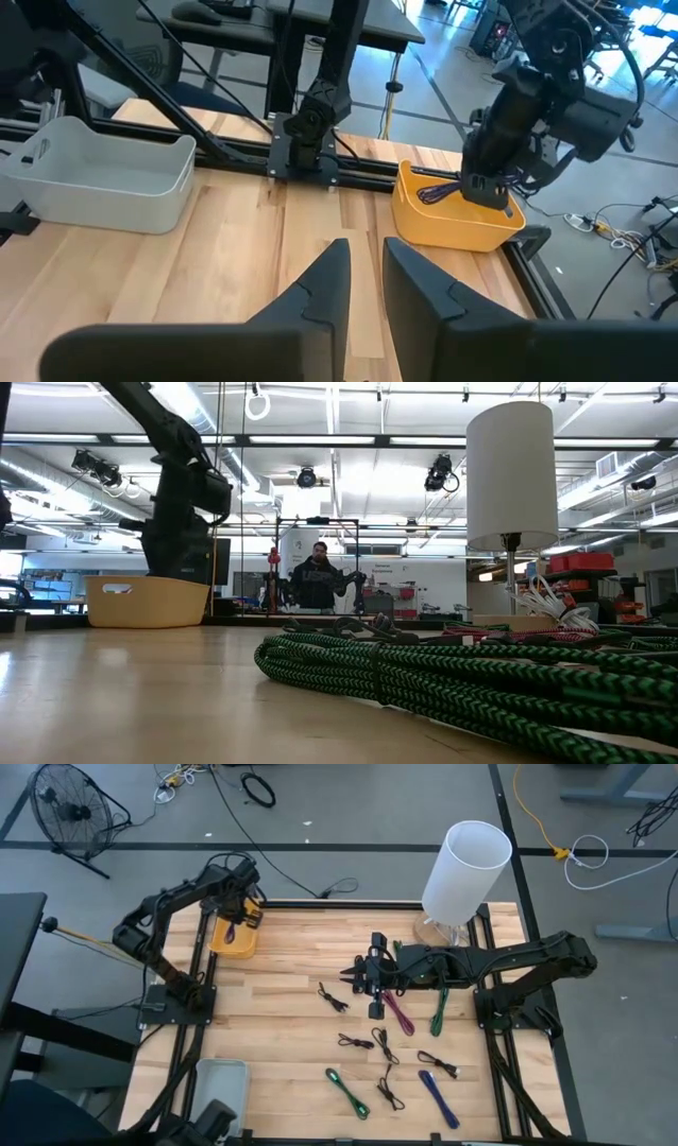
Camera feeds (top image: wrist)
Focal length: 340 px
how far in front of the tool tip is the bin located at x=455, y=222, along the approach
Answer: around 37.2 cm
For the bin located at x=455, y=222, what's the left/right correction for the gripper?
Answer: right by 17.0 cm
